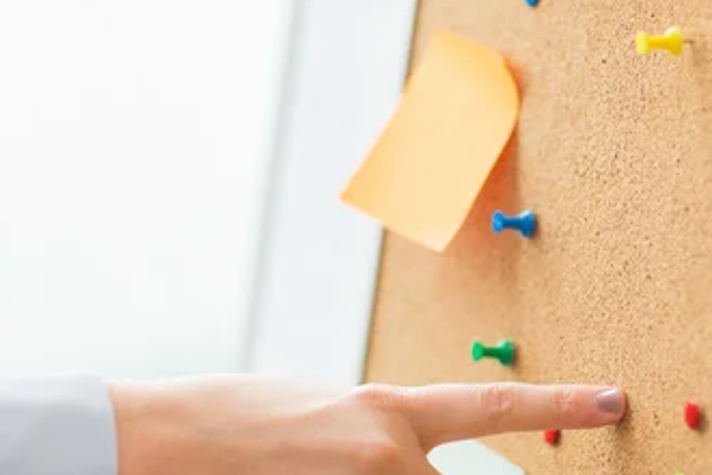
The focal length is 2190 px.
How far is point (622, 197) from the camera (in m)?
0.715
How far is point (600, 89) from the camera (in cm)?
72.5
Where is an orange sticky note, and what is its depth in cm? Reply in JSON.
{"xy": [439, 141], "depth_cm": 78.7}
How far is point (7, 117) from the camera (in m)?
0.968
